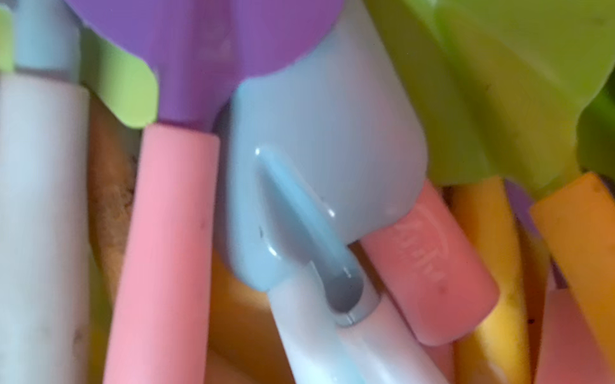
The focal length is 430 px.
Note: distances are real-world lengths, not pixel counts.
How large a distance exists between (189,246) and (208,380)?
56 mm

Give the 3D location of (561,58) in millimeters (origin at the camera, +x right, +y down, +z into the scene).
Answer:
(59, -28, 96)

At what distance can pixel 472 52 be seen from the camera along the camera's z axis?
99mm

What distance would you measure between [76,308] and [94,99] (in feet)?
0.159

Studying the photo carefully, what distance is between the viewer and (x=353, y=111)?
3.73 inches

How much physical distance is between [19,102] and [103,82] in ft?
0.059

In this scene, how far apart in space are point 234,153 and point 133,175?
1.30 inches

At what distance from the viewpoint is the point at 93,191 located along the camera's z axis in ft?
0.375

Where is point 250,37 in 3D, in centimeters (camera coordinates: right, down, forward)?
(-1.2, -3.0, 9.4)

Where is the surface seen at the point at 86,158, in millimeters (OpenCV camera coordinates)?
(-54, -7, 113)

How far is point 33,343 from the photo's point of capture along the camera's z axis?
10.4 centimetres

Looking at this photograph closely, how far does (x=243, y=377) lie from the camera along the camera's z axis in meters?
0.135

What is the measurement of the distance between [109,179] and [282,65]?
54 millimetres

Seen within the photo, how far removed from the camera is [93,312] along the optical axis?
128 millimetres

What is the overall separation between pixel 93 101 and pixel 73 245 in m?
0.033

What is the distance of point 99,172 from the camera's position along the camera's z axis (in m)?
0.114

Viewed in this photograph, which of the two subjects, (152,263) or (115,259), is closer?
(152,263)

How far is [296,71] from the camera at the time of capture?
0.311ft

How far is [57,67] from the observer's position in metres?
0.106
